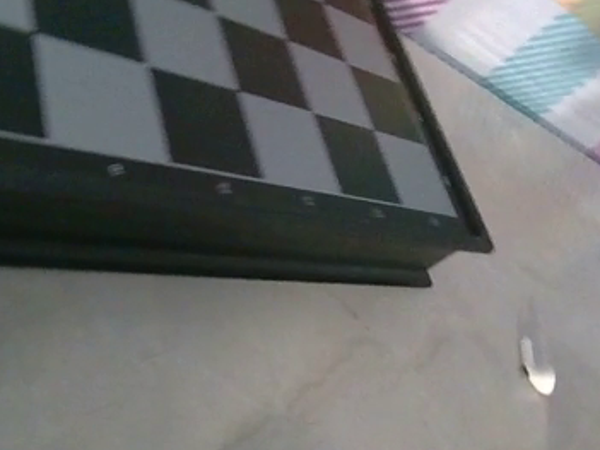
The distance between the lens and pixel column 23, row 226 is 7 inches.
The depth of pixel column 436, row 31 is 21 inches.
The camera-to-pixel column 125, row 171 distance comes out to 8 inches.
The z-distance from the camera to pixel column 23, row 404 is 7 inches.
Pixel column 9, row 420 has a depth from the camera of 7 inches.
